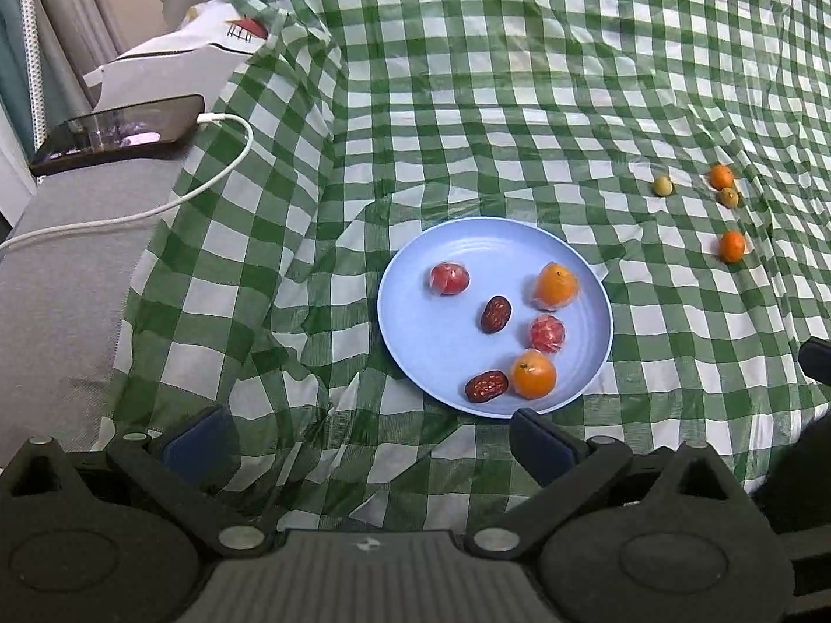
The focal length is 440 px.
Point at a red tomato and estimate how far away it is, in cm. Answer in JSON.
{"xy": [447, 278], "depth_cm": 36.5}
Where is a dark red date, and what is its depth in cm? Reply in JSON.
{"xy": [489, 384], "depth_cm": 30.9}
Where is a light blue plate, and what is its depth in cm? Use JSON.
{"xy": [431, 334], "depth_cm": 35.5}
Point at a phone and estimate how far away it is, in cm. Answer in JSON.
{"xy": [152, 129], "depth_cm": 29.7}
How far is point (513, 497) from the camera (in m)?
0.272
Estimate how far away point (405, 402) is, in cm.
31.9
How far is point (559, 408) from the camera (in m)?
0.311
